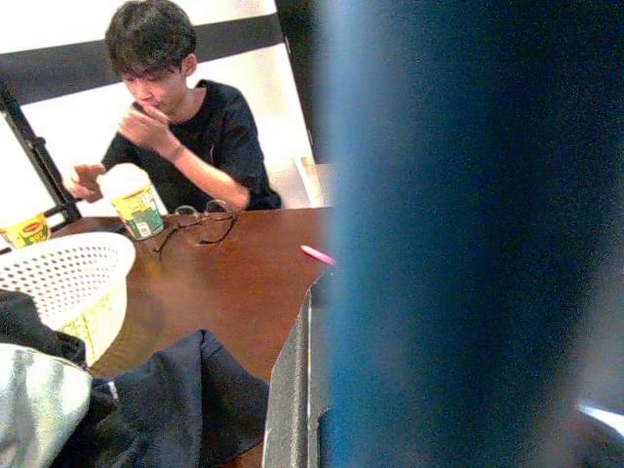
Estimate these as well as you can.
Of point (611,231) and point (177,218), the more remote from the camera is point (177,218).
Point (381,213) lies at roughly six centimetres from the camera.
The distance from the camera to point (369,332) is seven centimetres.
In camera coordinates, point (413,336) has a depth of six centimetres.
